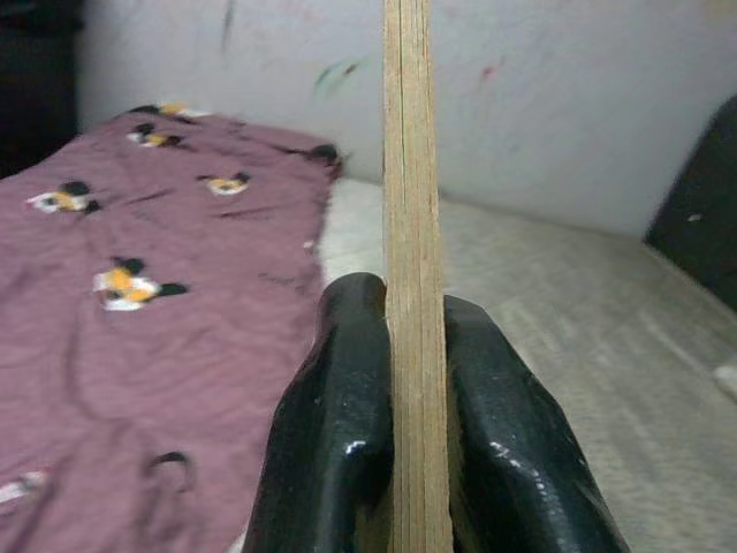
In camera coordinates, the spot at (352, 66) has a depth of 1323 millimetres.
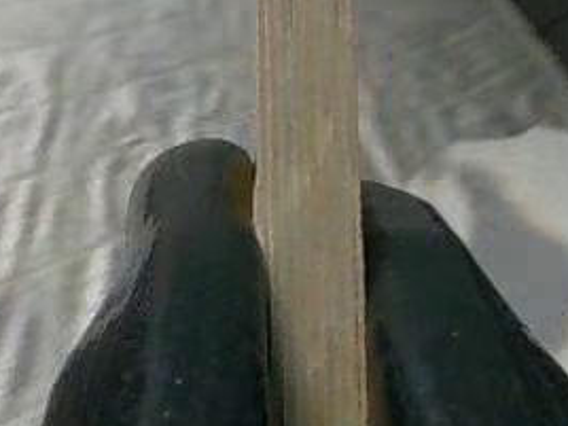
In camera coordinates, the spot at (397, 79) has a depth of 1035 millimetres.
